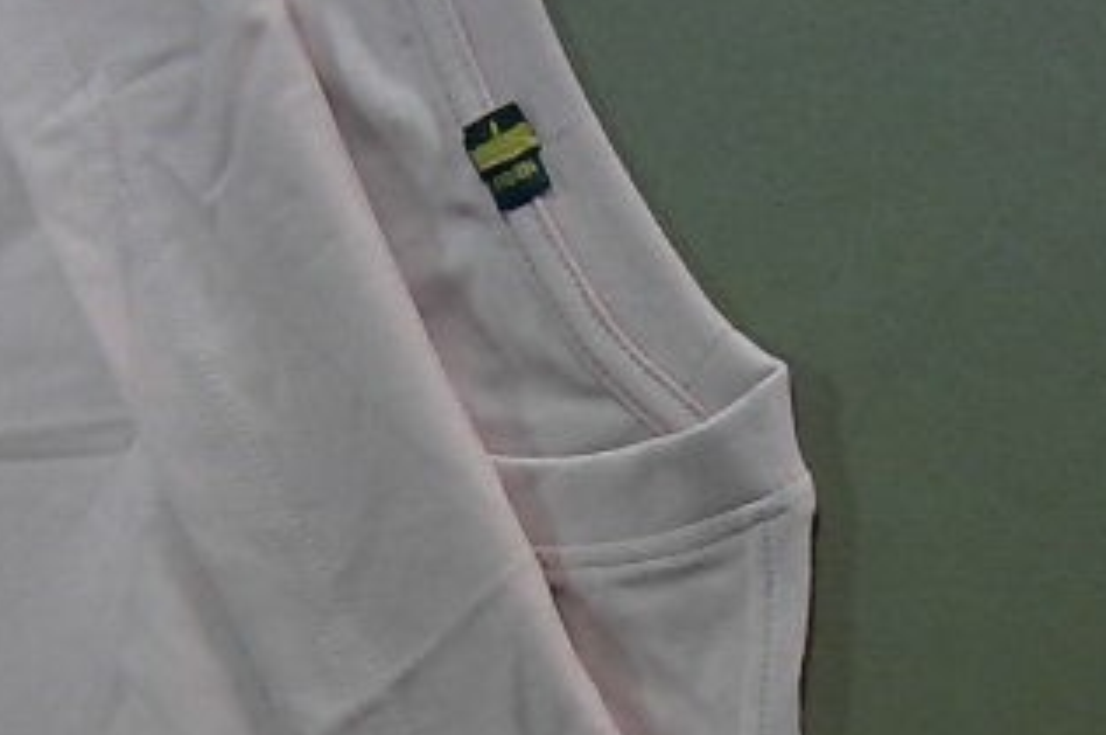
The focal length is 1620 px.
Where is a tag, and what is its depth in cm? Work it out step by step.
Pixel: (498, 141)
Edges: (486, 118), (532, 196)
Span in the image = sqrt((532 - 486)^2 + (196 - 118)^2) = 91 px
Real span: about 1.7 cm
Distance = focal length * real span / span in the image = 1620 * 1.7 / 91 = 30.3 cm
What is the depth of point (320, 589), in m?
0.303
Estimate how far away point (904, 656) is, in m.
0.279
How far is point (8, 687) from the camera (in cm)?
32.2
